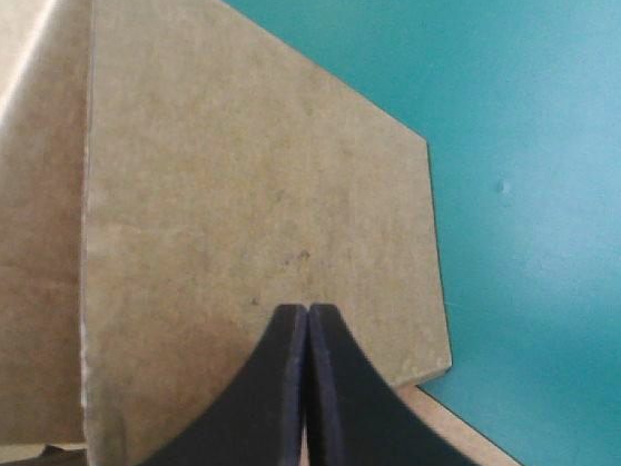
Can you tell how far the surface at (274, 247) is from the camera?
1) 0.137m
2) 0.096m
1) 0.137m
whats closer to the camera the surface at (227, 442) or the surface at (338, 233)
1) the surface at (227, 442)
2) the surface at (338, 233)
1) the surface at (227, 442)
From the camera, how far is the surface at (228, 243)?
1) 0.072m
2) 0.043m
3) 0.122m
3) 0.122m
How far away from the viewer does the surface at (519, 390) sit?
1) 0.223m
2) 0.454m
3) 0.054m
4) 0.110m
1) 0.223m
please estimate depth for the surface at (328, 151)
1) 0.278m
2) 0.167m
2) 0.167m
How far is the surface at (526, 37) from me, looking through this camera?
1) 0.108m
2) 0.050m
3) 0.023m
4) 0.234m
4) 0.234m
